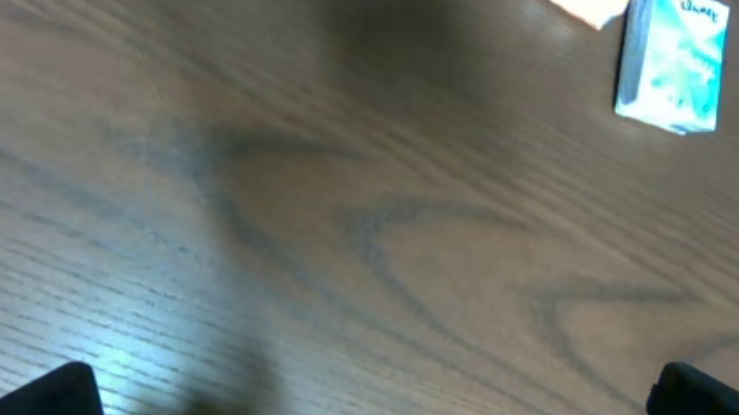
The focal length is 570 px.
checking depth order, the point at 289,327 or the point at 729,391 nearer the camera?
a) the point at 729,391
b) the point at 289,327
-> a)
Find the depth of the point at 13,345.
a) 24 cm
b) 60 cm
c) 38 cm
-> a)
Tell me the distance from the camera to the point at 639,4.
a) 4 cm
b) 16 cm
c) 32 cm
d) 8 cm
-> c)
Distance from the point at 13,345 to the point at 607,178?
a) 44 cm
b) 31 cm
c) 22 cm
d) 15 cm
-> b)
Out of the point at 607,178 and the point at 57,210, which one is the farther away?
a) the point at 57,210
b) the point at 607,178
-> b)
need distance the point at 13,111 to the point at 289,327
a) 7 cm
b) 16 cm
-> b)
What is the distance between the camera and the point at 13,111?
a) 25 cm
b) 53 cm
c) 17 cm
d) 36 cm
-> a)
